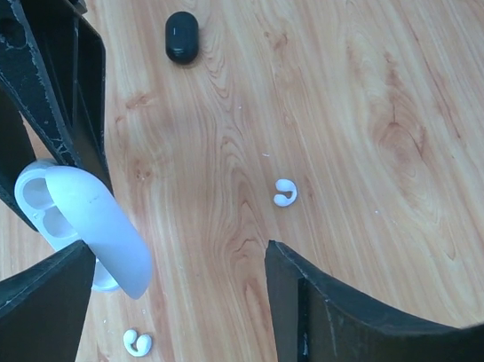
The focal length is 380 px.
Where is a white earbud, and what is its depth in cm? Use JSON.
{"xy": [143, 342], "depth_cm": 36.2}
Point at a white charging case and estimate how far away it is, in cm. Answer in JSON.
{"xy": [70, 207], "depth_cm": 13.6}
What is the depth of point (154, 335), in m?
0.37
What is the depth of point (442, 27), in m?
0.43
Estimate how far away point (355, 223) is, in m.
0.38
